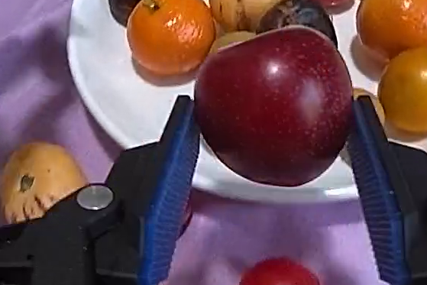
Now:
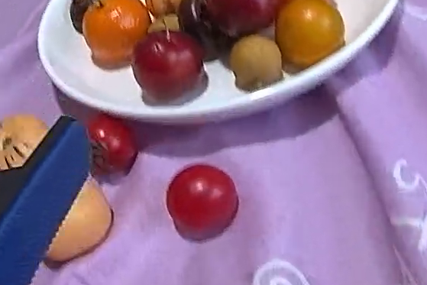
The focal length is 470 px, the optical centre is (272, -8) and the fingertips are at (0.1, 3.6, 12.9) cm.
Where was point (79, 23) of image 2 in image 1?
[121, 15]
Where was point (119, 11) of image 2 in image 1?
[179, 18]
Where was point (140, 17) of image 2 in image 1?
[203, 26]
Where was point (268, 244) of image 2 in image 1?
out of view
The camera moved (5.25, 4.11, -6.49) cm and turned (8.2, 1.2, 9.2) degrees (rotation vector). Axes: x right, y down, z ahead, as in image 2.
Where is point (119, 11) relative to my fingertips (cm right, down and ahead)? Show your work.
In image 1: (179, 18)
Lens distortion: small
With the camera's turn undone = (179, 18) rotated by (-8.2, -1.2, -9.2) degrees = (178, 102)
Parallax in y = 102 - 11 = 91 px
Pixels from centre = 102 - (-8) = 110 px
Depth = (focal length * move down - pixels from centre * move ahead) / parallax = (470 * 4.11 - 110 * (-6.49)) / 91 = (1931.7 - (-713.9)) / 91 = 2645.6 / 91 = 29.1 cm
Right of the camera ≈ -9.8 cm
Down from the camera ≈ 1.2 cm
Offset = (right, down, depth) - fingertips = (-9.8, 1.2, 29.1) - (0.1, 3.6, 12.9) = (-9.9, -2.4, 16.2) cm
Between the fingers? no
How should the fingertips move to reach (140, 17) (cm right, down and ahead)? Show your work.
In image 1: (203, 26)
Lens distortion: small
With the camera's turn undone = (203, 26) rotated by (-8.2, -1.2, -9.2) degrees = (203, 107)
Parallax in y = 107 - 17 = 90 px
Pixels from centre = 107 - (-8) = 115 px
Depth = (focal length * move down - pixels from centre * move ahead) / parallax = (470 * 4.11 - 115 * (-6.49)) / 90 = (1931.7 - (-746.35)) / 90 = 2678.05 / 90 = 29.8 cm
Right of the camera ≈ -8.7 cm
Down from the camera ≈ 1.6 cm
Offset = (right, down, depth) - fingertips = (-8.7, 1.6, 29.8) - (0.1, 3.6, 12.9) = (-8.8, -2.0, 16.9) cm
Between the fingers? no
